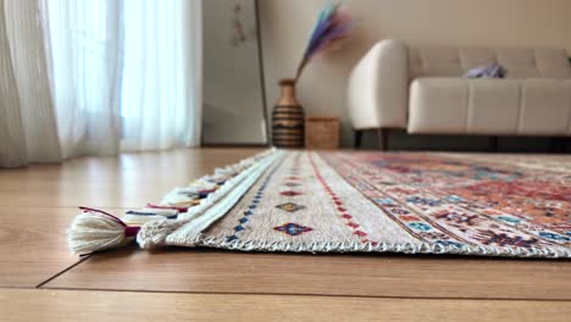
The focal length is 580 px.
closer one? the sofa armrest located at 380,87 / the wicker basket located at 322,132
The sofa armrest
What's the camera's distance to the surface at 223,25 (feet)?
14 feet
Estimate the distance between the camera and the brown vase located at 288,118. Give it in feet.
14 feet
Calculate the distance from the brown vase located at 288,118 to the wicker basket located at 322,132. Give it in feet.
1 foot
